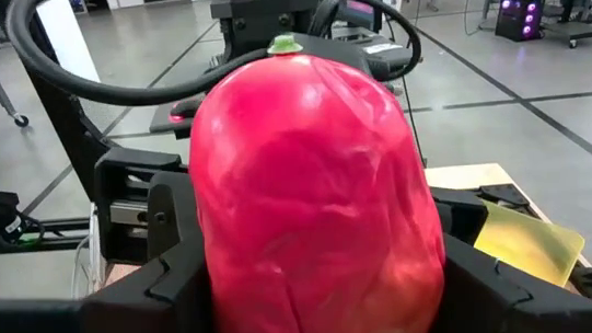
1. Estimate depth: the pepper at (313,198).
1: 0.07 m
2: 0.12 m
1
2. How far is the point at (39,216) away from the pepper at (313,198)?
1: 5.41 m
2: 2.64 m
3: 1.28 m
2
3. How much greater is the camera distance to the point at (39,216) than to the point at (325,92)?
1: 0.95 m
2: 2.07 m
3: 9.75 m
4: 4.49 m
2
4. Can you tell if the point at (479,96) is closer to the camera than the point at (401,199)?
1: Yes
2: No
2
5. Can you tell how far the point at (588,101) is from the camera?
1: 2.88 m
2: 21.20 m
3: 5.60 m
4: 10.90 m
1
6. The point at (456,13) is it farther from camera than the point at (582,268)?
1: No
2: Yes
2
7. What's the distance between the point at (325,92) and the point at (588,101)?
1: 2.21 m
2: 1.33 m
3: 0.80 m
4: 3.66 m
4
